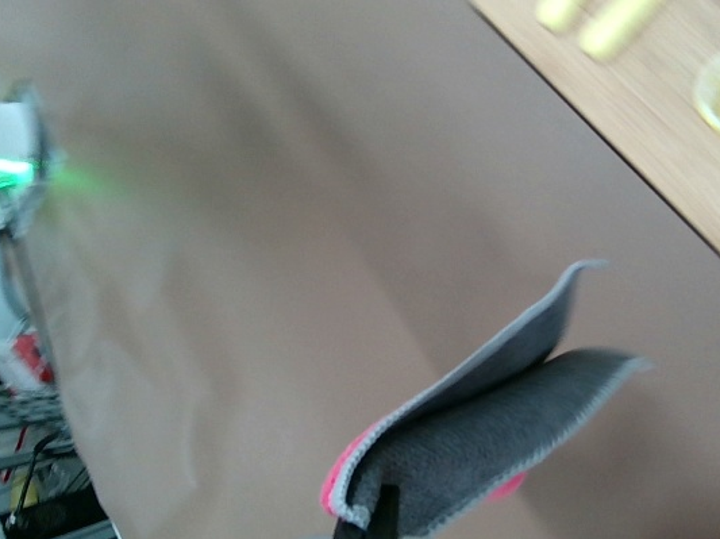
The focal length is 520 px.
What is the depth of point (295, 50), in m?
0.581
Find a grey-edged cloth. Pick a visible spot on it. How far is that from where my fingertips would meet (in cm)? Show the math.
Where the fingertips would meet: pixel (375, 516), depth: about 16.4 cm
Grey-edged cloth: pixel (507, 405), depth: about 18.9 cm
Ahead = object depth - fingertip depth = 18.9 - 16.4 = 2.5 cm
Right of the fingertips: about 4.6 cm
Down from the fingertips: about -3.1 cm
Total distance = sqrt(ahead^2 + right^2 + down^2) = sqrt(2.5^2 + 4.6^2 + (-3.1)^2) = 6.1 cm
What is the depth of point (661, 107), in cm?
39.7
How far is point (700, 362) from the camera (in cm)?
40.0
